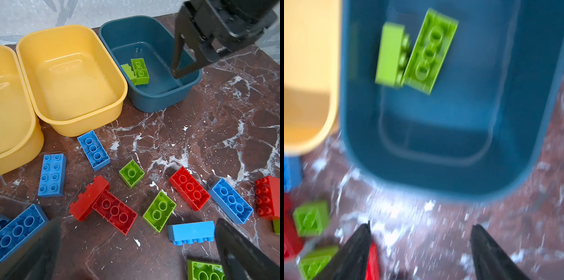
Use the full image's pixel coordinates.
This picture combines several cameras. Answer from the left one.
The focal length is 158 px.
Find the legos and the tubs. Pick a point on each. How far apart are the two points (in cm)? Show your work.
Legos: at (189, 188), depth ≈ 27.1 cm
Tubs: at (84, 123), depth ≈ 27.3 cm
Difference across the image ≈ 20.9 cm
Depth difference = 27.3 - 27.1 = 0.2 cm
Distance = sqrt(difference across the image^2 + depth difference^2) = sqrt(20.9^2 + 0.2^2) = 20.9 cm
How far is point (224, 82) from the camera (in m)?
0.42
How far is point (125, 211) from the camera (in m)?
0.25
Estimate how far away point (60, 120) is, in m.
0.32
